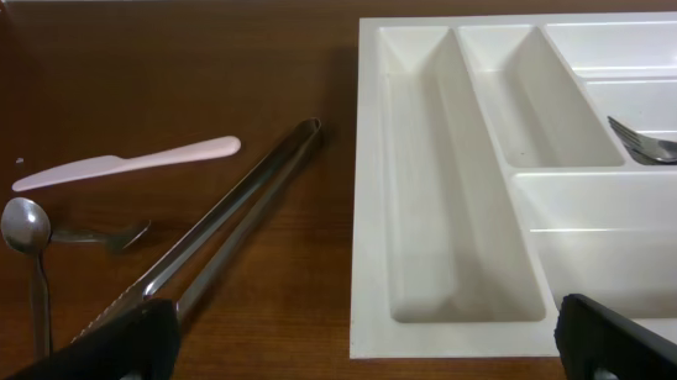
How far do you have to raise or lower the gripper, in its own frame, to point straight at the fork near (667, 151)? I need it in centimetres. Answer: Down 5.2 centimeters
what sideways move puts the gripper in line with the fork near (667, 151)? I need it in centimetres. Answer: Right 24.3 centimeters
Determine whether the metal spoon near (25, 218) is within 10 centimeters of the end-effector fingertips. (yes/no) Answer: No
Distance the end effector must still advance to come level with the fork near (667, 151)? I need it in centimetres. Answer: ~23.1 centimeters
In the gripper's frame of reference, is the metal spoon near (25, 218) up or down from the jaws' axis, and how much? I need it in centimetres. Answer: Down 7.1 centimeters
